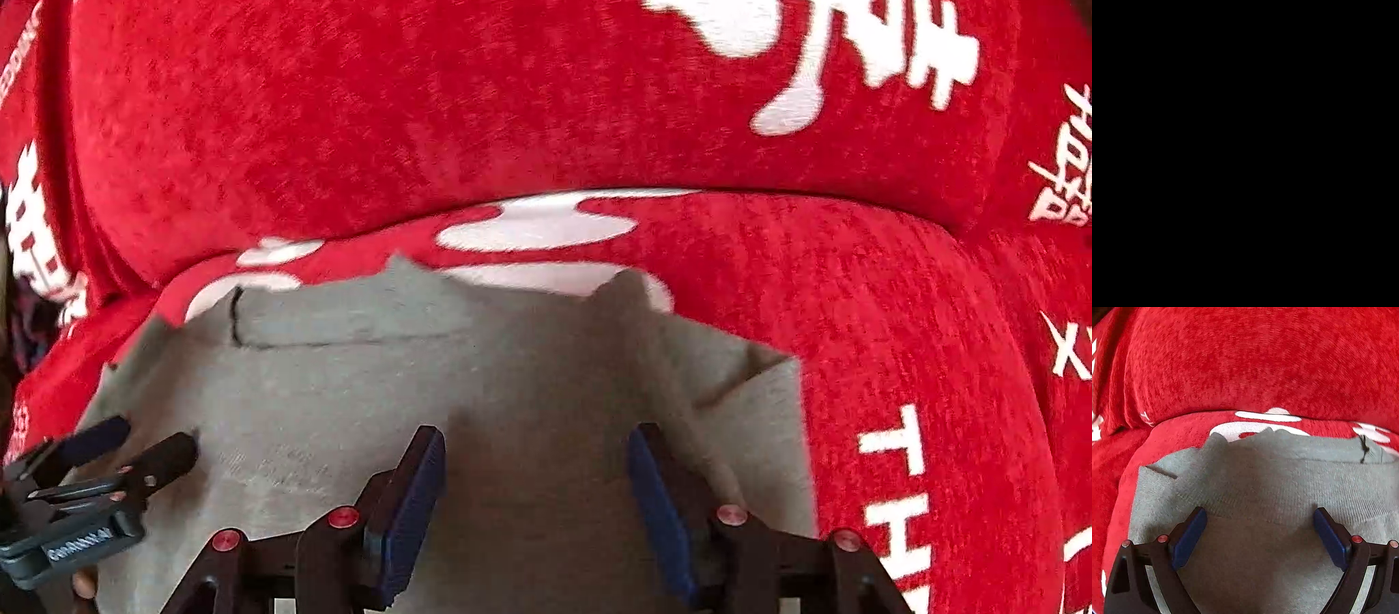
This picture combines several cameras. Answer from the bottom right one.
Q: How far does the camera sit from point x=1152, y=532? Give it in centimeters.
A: About 9.6 cm.
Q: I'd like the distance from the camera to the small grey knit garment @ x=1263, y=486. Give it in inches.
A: About 5.1 in.
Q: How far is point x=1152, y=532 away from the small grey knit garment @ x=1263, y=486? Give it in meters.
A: About 0.110 m.
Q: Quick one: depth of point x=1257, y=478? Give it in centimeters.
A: About 13.5 cm.
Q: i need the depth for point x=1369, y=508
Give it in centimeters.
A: About 9.9 cm.
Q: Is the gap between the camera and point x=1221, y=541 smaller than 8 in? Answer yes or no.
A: Yes.
